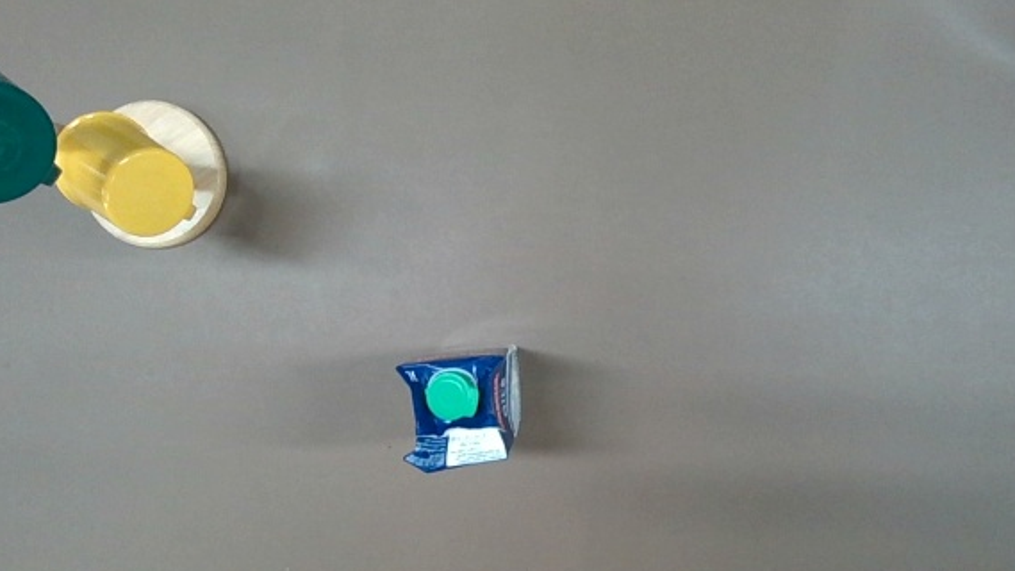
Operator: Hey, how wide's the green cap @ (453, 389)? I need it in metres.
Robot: 0.033
